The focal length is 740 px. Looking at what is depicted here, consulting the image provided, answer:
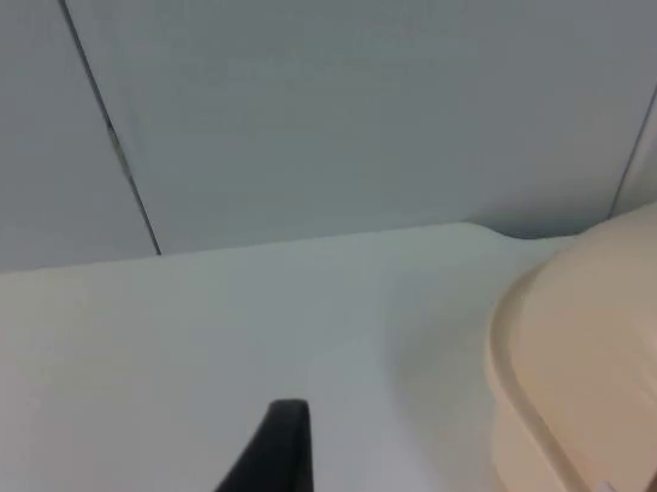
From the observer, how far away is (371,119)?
539 mm

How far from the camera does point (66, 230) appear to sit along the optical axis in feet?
1.959

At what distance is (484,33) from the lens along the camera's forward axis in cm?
49.1

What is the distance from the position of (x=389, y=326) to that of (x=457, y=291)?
65 mm

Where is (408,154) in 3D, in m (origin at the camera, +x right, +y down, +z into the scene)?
(0.062, -0.071, 0.571)

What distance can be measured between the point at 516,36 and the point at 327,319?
0.251 metres

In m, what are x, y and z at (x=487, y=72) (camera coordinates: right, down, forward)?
(0.111, -0.121, 0.517)

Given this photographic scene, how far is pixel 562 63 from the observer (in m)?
0.518

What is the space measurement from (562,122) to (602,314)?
26.2 cm

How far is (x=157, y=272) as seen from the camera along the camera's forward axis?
62.4 cm

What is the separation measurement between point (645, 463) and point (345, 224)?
0.355 meters

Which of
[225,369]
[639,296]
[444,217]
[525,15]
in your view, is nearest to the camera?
[639,296]

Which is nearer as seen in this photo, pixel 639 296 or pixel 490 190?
pixel 639 296

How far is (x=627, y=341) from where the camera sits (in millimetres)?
323

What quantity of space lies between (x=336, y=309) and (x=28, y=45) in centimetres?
29.0

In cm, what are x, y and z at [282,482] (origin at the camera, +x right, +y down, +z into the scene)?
(-0.6, 2.8, 8.9)

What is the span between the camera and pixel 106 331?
1.927 ft

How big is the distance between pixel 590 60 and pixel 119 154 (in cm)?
34.1

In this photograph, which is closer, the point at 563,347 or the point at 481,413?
the point at 563,347

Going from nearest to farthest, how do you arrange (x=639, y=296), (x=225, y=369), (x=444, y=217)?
(x=639, y=296) < (x=225, y=369) < (x=444, y=217)

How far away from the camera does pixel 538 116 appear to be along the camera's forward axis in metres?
0.555

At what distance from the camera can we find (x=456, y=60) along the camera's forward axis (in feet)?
1.658

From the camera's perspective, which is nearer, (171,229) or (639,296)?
(639,296)
